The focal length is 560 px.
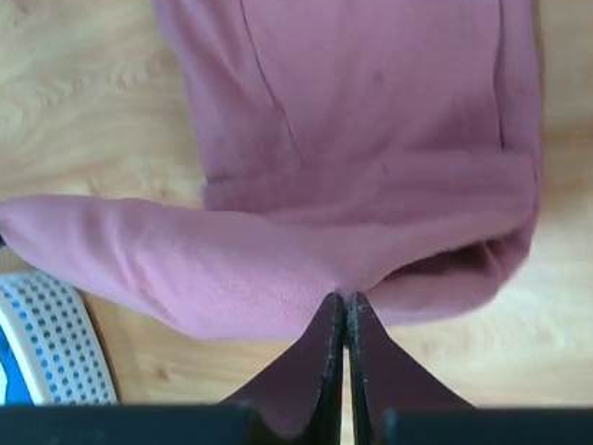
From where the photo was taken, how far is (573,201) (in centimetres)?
26.9

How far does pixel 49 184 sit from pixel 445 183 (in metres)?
0.413

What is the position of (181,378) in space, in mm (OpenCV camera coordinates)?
(-103, 141, 511)

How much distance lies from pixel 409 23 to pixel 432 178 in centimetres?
8.4

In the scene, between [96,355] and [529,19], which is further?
[96,355]

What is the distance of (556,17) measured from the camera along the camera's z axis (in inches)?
10.02

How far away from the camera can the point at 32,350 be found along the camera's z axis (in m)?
0.498

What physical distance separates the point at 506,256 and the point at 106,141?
1.151ft

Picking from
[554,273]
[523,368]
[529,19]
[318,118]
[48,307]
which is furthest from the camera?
[48,307]

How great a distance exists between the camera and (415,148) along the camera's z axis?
0.305 meters

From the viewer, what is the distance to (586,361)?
284 mm

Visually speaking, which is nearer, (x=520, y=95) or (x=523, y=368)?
(x=520, y=95)

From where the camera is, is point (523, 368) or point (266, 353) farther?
point (266, 353)

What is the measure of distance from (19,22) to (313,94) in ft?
1.090

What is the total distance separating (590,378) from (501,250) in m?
0.089

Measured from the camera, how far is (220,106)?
0.376 m

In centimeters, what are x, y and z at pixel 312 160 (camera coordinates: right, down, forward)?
(1.0, -3.9, 35.0)

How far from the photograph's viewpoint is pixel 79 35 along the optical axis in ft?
1.555

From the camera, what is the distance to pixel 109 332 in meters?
0.563

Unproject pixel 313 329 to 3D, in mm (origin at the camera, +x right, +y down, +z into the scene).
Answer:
(4, 22, 116)

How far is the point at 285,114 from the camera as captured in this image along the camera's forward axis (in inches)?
13.96

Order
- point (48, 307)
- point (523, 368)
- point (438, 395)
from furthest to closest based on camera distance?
point (48, 307)
point (523, 368)
point (438, 395)

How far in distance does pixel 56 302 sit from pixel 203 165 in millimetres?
236
